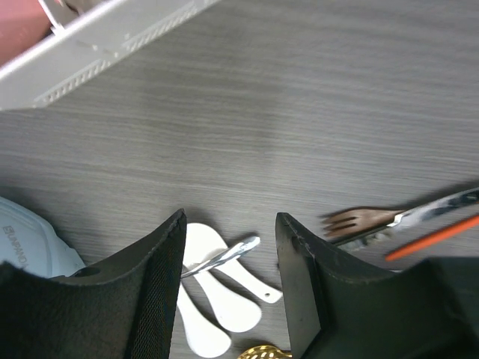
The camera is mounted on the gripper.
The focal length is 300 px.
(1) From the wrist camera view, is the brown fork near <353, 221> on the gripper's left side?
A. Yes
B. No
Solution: B. No
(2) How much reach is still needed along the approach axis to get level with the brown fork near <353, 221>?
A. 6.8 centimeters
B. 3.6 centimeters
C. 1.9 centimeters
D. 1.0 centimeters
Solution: A. 6.8 centimeters
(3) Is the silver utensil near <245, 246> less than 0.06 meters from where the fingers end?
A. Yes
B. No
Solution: B. No
